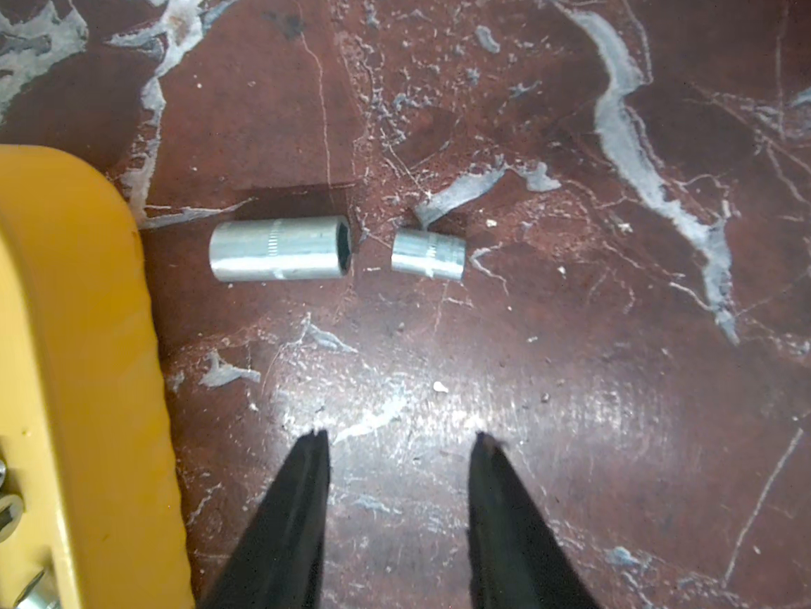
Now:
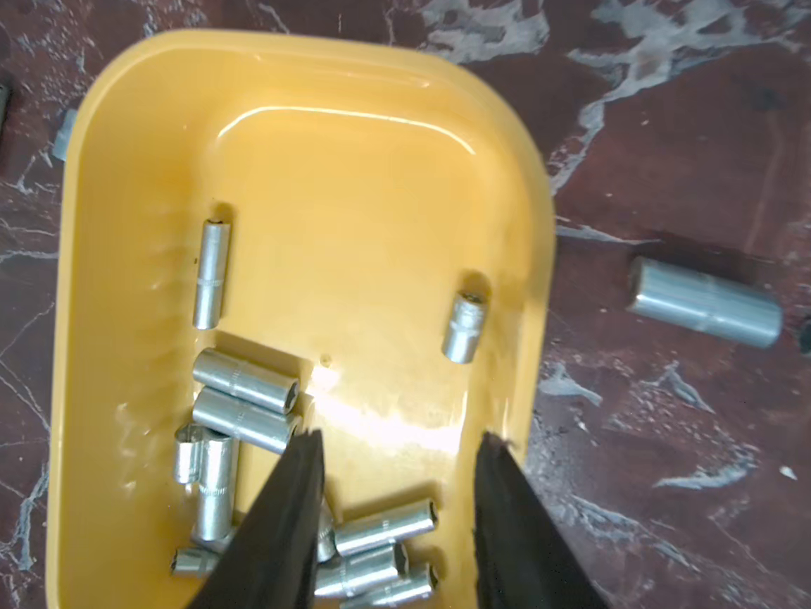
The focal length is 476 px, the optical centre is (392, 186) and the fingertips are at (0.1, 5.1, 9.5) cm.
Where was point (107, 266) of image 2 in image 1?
out of view
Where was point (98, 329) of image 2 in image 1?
out of view
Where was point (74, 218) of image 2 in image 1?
out of view
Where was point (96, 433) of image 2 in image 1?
out of view
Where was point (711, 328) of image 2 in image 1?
[288, 275]
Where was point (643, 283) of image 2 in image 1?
[212, 252]
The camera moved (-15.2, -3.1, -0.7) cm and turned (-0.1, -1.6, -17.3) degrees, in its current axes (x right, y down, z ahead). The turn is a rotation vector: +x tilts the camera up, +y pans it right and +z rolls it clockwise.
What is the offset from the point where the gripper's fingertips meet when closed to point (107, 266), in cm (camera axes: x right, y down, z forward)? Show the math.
Match in image 1: out of view, so can't triangulate
Depth by eye ≈ 18.3 cm
Right of the camera ≈ -11.0 cm
Down from the camera ≈ 2.9 cm
Offset = (right, down, depth) - fingertips = (-11.0, 2.9, 18.3) - (0.1, 5.1, 9.5) = (-11.1, -2.2, 8.8) cm
Is that point where the fingertips would close? no
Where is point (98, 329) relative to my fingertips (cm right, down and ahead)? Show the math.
Match in image 1: out of view, so can't triangulate
Depth by eye ≈ 18.3 cm
Right of the camera ≈ -11.3 cm
Down from the camera ≈ 5.1 cm
Offset = (right, down, depth) - fingertips = (-11.3, 5.1, 18.3) - (0.1, 5.1, 9.5) = (-11.4, 0.0, 8.8) cm
Is that point where the fingertips would close? no
